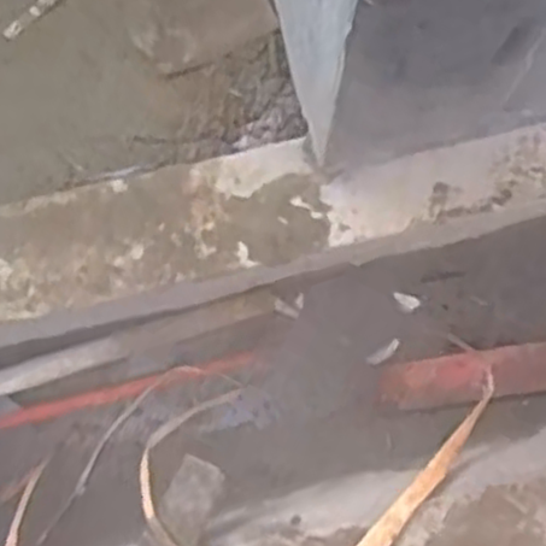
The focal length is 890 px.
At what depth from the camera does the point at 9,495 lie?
3.963 feet

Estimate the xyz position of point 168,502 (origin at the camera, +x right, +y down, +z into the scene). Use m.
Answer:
(-0.118, 0.258, 1.042)

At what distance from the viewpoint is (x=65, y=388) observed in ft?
4.011

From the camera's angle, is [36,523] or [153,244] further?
[36,523]

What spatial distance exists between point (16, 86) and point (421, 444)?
70.4 centimetres

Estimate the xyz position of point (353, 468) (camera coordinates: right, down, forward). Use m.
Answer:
(0.110, 0.263, 1.236)

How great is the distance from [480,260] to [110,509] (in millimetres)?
609

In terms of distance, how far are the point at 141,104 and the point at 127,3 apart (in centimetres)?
13.5

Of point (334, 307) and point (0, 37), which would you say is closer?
point (0, 37)

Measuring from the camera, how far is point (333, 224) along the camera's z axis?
1030 millimetres

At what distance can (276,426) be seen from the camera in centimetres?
123.9

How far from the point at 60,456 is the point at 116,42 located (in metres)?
0.554

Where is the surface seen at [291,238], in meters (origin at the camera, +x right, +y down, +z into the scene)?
(0.021, -0.040, 1.027)

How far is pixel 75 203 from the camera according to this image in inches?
40.84

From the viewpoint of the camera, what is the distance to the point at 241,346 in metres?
1.230

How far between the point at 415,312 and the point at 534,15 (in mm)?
622

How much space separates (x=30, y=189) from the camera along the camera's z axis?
41.94 inches

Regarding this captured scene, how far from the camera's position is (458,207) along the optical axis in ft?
3.384

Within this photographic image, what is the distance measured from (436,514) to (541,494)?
0.121 meters

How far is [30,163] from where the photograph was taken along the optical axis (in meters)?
1.071
